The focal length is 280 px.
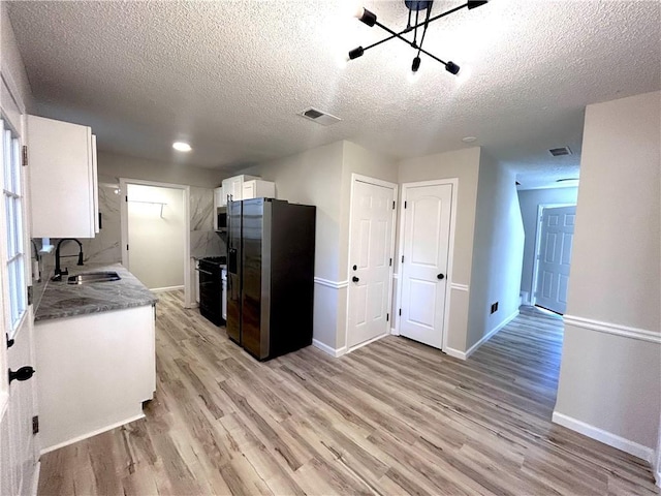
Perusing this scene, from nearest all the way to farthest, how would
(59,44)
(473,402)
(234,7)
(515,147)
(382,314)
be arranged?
(234,7), (59,44), (473,402), (515,147), (382,314)

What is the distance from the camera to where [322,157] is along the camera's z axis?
3.23 m

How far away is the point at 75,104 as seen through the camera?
2217 mm

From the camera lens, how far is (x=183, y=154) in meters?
3.79

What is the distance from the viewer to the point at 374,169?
11.1 ft

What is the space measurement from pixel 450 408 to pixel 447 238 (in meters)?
1.82

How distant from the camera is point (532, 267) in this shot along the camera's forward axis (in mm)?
5730

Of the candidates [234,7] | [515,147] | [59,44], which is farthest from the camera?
[515,147]

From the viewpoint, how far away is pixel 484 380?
9.06ft

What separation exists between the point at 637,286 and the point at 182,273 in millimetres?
6805

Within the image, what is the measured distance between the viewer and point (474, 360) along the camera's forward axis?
3.19 m

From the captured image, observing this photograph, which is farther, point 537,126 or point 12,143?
point 537,126

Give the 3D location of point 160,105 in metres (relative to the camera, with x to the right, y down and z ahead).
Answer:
(-1.35, -1.13, 2.22)

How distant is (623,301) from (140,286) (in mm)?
3778

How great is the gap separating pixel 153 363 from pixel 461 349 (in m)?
3.09

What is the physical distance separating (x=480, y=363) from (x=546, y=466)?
4.55ft

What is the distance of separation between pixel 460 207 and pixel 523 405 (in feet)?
6.57

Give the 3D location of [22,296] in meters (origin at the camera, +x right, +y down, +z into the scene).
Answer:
(-1.58, 0.25, 1.42)

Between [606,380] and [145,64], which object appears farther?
[606,380]

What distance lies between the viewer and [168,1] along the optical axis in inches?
47.5

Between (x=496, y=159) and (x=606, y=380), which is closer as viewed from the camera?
(x=606, y=380)

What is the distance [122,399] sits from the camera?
203cm

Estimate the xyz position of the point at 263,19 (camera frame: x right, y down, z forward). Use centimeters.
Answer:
(-31, -107, 130)
